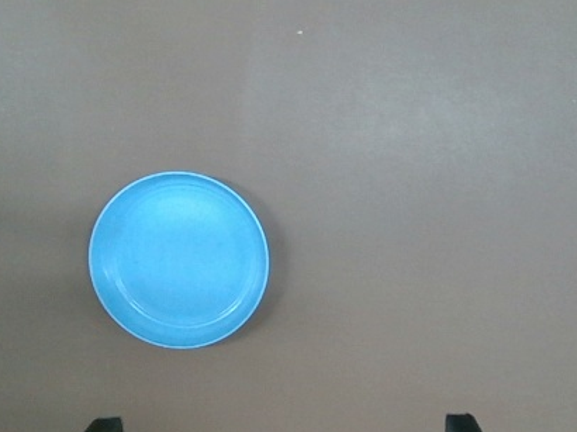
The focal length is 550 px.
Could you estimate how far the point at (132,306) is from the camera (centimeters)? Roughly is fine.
63 cm
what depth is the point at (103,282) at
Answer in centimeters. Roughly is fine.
62 cm
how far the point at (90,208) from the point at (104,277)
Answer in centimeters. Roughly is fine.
8 cm
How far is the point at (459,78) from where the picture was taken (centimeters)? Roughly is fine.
59 cm
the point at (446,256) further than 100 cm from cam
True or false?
false
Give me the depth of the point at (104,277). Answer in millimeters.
618 mm
